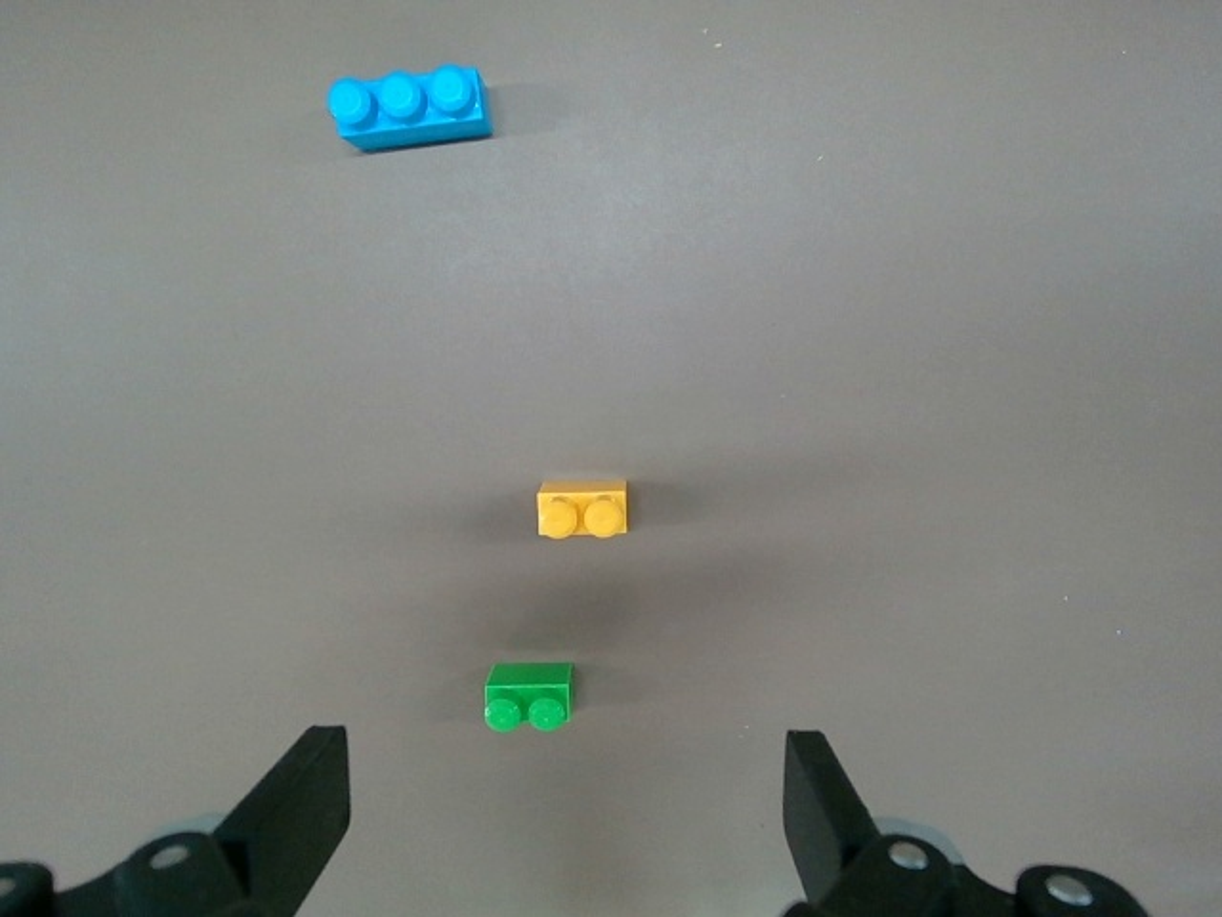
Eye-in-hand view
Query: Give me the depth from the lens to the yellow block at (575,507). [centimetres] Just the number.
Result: 51.1
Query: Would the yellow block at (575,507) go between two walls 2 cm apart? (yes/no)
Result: No
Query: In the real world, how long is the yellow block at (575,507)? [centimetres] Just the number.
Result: 6.0
